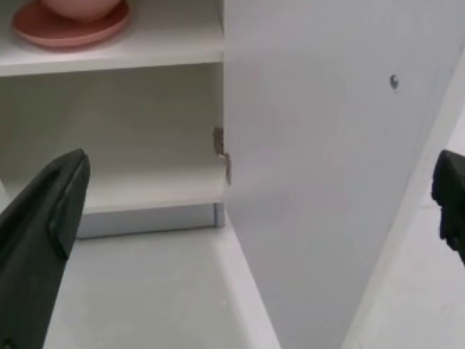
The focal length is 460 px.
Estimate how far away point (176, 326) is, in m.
0.79
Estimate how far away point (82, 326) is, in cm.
79.1
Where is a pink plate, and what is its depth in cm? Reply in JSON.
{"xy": [42, 27], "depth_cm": 66.5}
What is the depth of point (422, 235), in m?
0.90
